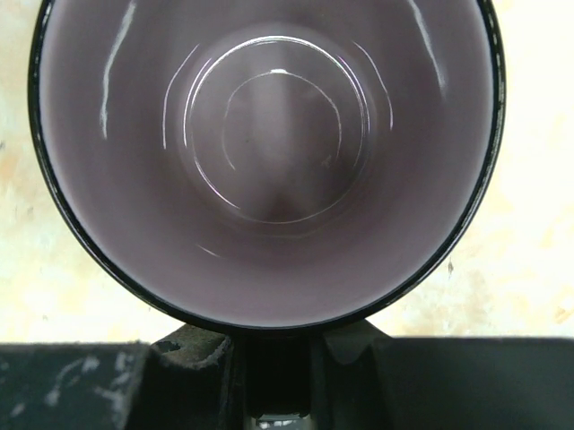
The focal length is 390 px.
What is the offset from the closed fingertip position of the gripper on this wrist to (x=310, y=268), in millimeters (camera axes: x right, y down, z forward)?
(8, -7, -43)

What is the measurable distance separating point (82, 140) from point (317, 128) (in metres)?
0.079

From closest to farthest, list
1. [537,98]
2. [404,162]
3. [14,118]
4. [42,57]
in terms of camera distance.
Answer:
[42,57] < [404,162] < [14,118] < [537,98]

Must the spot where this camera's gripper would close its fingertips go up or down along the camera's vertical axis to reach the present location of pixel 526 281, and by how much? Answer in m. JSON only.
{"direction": "down", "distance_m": 0.028}

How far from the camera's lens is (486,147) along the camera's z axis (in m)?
0.083

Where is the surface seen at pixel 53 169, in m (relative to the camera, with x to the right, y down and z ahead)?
(-0.049, -0.009, 0.081)

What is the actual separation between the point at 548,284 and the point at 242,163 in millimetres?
264

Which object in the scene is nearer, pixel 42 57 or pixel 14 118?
pixel 42 57

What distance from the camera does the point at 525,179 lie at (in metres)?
0.268

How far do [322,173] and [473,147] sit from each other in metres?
0.062

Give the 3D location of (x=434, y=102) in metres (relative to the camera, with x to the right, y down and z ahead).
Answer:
(0.039, -0.029, 0.101)

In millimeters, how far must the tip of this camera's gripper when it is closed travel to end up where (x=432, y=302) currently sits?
163

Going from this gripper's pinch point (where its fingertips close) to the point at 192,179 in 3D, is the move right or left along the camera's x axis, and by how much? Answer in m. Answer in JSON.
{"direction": "left", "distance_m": 0.031}

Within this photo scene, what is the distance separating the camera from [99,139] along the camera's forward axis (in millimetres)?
95

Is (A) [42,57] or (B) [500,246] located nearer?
(A) [42,57]

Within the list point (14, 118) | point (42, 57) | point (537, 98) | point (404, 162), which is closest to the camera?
point (42, 57)

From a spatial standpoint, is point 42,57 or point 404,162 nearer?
point 42,57

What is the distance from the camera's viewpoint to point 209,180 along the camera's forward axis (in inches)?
5.46

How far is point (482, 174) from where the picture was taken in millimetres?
83

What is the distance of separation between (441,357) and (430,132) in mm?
82

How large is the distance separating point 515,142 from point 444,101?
20.4 cm

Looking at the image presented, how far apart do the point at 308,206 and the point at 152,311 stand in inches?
5.87

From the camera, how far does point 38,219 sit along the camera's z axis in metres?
0.223

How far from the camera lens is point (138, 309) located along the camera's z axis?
23.9cm

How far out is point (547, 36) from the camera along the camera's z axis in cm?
25.5

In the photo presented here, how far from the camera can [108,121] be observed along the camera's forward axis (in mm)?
99

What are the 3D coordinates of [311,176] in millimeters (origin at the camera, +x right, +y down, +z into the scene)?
(9, -14, 141)
